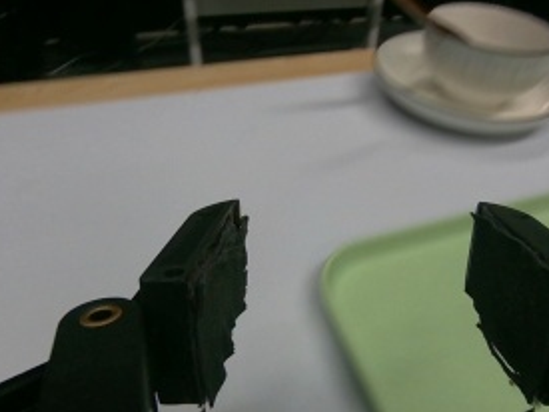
Question: Find which of the spot at pixel [276, 215] and the spot at pixel [230, 83] lies farther from the camera.
Answer: The spot at pixel [230, 83].

Question: Tell me how far into the scene the spot at pixel [22, 199] sits, measured from the camera. (Unit: m)
Answer: About 0.293 m.

Question: Which sits in front relative to the camera, the spot at pixel [428, 153] or the spot at pixel [24, 199]?
Answer: The spot at pixel [24, 199].

Question: i need the depth for the spot at pixel [174, 81]
(Unit: m)
Answer: About 0.465 m.

